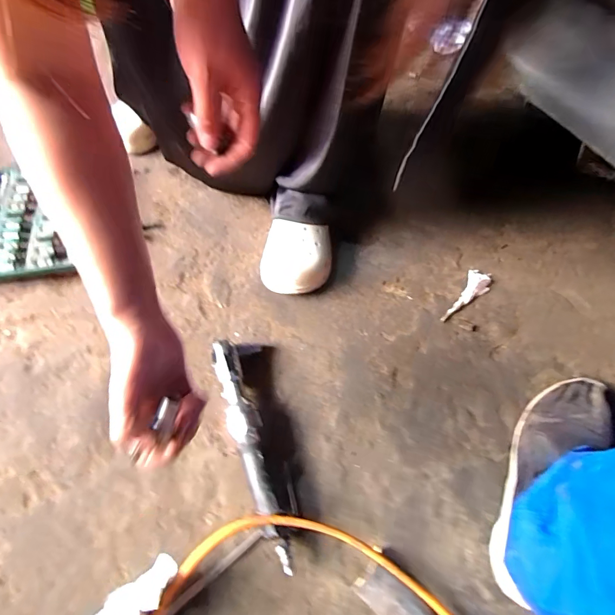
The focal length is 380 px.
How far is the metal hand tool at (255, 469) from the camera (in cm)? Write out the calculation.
Edge pixels: (234, 343), (287, 575)
True size across the line of sight ≈ 29.7 cm
Size in the image = sqrt((287 - 234)^2 + (575 - 343)^2) = 238 px
Distance = focal length * true size / size in the image = 380 * 29.7 / 238 = 47.4 cm
